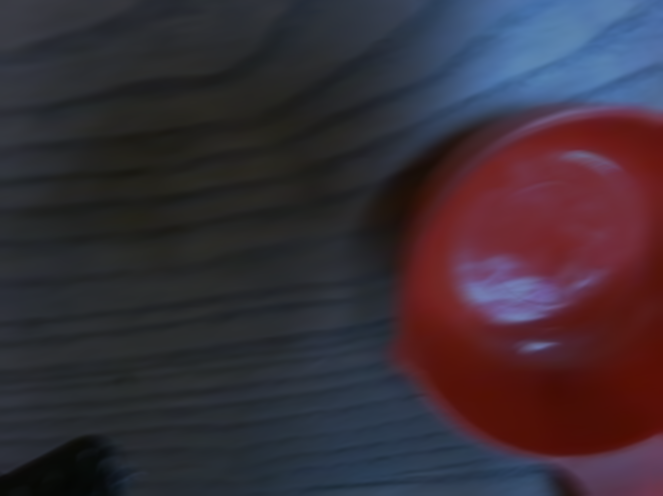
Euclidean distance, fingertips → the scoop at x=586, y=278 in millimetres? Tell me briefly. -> The scoop at x=586, y=278 is 57mm away.
